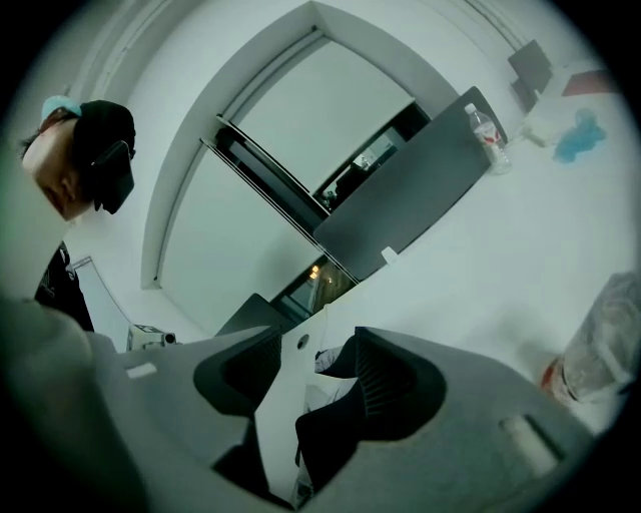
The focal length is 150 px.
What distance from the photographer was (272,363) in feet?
0.24

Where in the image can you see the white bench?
(470, 261)

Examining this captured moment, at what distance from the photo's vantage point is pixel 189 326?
36.35 inches

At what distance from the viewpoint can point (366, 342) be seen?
72 mm

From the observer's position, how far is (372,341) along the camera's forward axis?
2.63 inches
